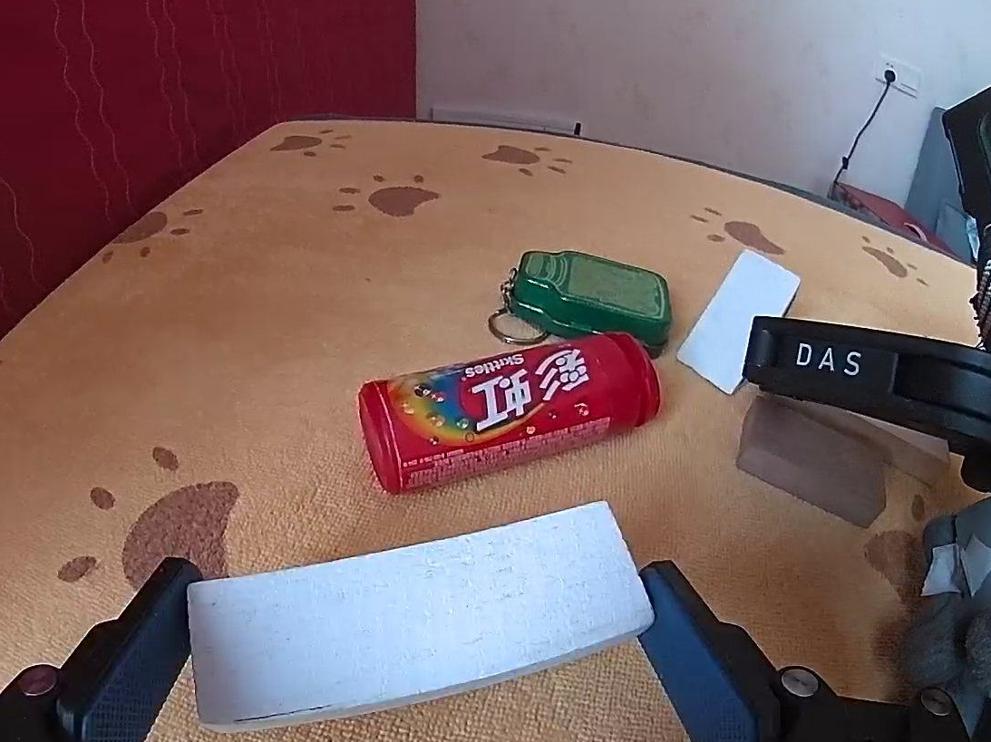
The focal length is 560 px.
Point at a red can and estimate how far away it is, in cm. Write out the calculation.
Pixel: (448, 423)
Opposite edges: (499, 355), (522, 460)
Size in the image = √((522 - 499)² + (460 - 355)²) = 107 px
Actual size ≈ 3.1 cm
Depth = focal length · actual size / size in the image = 560 · 3.1 / 107 = 16.2 cm
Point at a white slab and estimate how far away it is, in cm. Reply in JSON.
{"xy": [452, 615], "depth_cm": 9.9}
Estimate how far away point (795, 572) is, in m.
0.138
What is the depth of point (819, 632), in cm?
12.3
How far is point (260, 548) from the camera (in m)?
0.148
